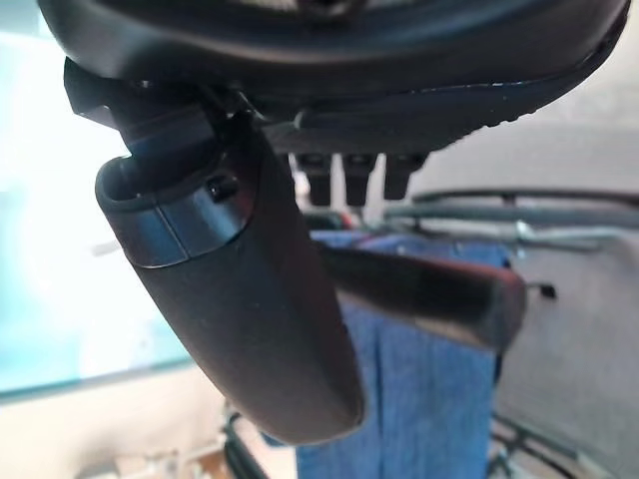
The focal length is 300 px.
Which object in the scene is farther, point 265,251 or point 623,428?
point 623,428

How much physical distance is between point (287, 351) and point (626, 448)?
0.959 m

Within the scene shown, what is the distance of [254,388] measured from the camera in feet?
0.262

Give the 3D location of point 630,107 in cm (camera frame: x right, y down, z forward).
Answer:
(65.3, -29.9, 61.8)

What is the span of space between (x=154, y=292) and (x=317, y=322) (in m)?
0.038

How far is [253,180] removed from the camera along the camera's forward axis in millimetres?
60

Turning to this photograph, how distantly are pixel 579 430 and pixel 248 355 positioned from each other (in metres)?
0.984

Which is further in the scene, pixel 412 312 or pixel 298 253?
pixel 412 312

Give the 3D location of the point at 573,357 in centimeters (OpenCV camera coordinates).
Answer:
(61.1, 25.9, 72.0)

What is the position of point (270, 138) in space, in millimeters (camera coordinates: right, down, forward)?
(-12, -28, 75)

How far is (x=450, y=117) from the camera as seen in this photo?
0.206ft

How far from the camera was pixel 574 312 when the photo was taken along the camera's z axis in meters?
0.720

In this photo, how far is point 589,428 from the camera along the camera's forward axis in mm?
690

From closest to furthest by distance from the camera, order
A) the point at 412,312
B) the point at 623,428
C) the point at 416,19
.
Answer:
the point at 416,19 < the point at 412,312 < the point at 623,428

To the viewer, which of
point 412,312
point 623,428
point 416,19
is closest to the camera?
point 416,19

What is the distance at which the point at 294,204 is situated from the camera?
0.230 feet

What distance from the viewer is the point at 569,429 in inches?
28.45

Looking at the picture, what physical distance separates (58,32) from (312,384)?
0.088m

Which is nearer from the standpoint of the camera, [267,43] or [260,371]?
[267,43]

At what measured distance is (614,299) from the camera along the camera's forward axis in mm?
657

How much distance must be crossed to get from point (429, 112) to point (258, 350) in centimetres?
6.5

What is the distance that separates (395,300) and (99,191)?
10.9 cm

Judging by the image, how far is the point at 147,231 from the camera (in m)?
0.054
